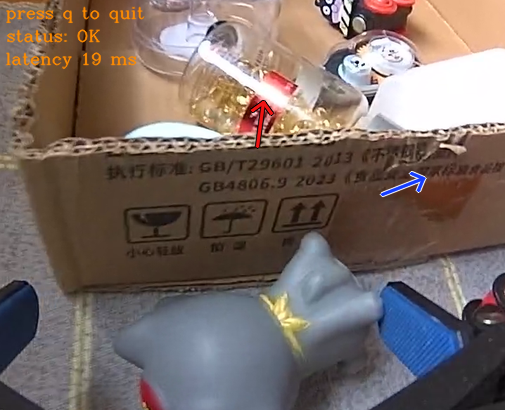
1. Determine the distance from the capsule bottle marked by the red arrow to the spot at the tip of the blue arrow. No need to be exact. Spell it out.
seven centimetres
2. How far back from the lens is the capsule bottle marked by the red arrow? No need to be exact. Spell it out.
twenty centimetres
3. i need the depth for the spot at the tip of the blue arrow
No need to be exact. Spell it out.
seventeen centimetres
